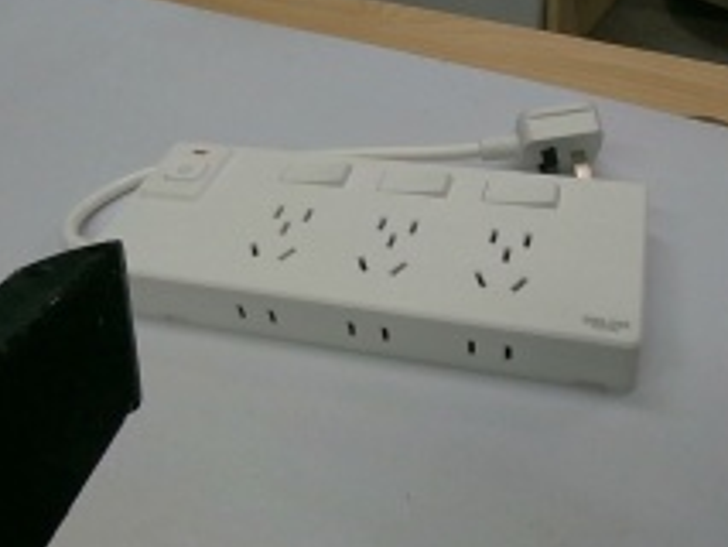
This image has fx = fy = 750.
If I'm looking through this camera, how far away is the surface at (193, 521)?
0.237 meters
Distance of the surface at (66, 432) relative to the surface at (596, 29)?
1.805 meters
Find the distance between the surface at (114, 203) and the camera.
0.364 meters
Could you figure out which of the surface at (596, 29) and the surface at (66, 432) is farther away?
the surface at (596, 29)
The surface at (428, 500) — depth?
0.231 meters
